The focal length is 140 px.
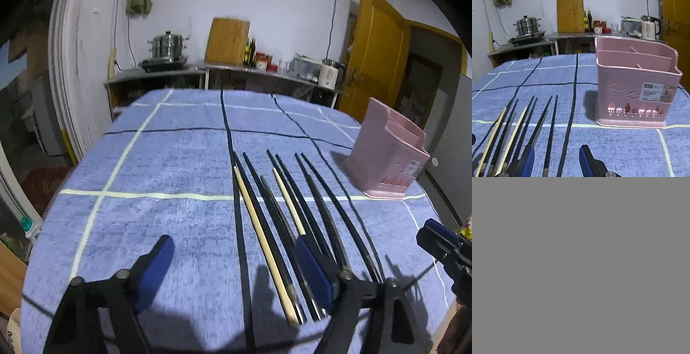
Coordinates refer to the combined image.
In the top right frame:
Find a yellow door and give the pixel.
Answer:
(681, 18)

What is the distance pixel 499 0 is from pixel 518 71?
1467 millimetres

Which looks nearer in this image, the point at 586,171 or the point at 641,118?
the point at 586,171

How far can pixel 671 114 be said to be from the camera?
0.855 ft

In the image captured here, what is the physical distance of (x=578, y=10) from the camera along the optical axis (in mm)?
1431

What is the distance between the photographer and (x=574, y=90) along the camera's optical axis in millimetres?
351

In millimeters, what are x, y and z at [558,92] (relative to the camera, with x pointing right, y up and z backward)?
(-57, -9, -347)

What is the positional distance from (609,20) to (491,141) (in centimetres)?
168.5

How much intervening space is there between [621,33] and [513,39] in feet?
3.80

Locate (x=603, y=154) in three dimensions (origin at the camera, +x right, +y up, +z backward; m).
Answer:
(0.036, -0.093, -0.187)

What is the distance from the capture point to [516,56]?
1407 mm

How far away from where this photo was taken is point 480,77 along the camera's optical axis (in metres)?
1.14

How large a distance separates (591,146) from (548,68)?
0.38 meters

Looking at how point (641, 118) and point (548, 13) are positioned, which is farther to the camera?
point (548, 13)

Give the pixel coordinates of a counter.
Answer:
(575, 36)

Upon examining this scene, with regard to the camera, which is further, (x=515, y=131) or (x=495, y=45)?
(x=495, y=45)

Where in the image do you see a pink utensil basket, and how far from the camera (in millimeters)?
(636, 89), 206 millimeters

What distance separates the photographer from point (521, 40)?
1232 millimetres

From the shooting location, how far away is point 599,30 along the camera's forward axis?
4.785ft

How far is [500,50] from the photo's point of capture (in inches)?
49.27
